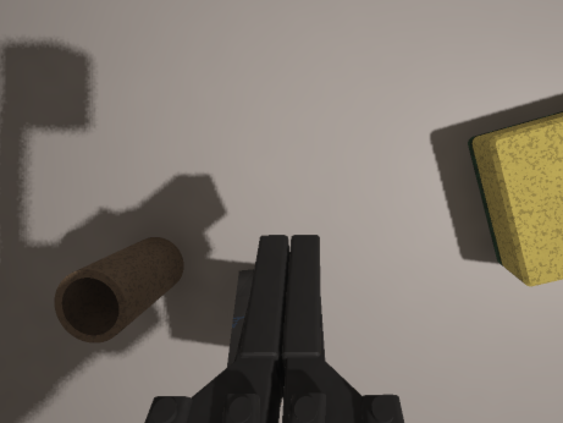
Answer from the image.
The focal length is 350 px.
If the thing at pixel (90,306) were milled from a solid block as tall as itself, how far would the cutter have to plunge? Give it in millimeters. 49 millimetres
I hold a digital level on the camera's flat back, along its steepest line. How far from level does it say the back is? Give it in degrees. 16°
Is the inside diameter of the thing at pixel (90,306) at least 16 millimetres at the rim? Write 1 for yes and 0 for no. 1
